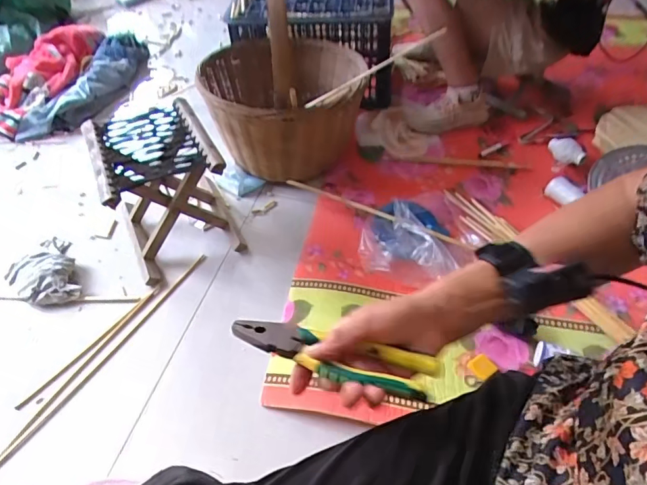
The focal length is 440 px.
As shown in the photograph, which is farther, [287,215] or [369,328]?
[287,215]

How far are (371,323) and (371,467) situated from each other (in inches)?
4.31

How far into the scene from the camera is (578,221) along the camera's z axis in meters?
0.414

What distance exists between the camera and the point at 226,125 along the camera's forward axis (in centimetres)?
92.8

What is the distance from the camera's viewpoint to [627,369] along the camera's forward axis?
238mm

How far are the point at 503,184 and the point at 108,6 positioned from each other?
5.430 feet

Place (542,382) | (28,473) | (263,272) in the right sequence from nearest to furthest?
1. (542,382)
2. (28,473)
3. (263,272)

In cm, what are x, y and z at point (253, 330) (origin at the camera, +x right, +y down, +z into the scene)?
(-6.4, 8.1, 40.6)

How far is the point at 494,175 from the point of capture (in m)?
1.182

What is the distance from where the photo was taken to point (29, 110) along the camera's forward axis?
117.5 centimetres

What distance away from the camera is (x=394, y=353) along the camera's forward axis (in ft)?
1.243

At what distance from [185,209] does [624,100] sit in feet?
4.654

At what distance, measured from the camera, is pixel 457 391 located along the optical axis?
2.554ft

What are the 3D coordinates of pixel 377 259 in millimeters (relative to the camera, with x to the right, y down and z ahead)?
(112, 36, 921)

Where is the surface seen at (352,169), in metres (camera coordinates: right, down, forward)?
(0.073, -0.182, 1.104)

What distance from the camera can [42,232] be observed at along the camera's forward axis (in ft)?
3.223

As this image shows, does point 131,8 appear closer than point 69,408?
No

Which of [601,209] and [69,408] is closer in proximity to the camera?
[601,209]

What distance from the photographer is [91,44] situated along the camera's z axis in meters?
1.279

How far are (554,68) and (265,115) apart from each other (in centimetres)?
103.7

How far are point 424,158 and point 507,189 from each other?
0.983 ft

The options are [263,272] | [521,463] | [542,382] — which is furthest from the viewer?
[263,272]

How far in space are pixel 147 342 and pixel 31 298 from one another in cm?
24.3
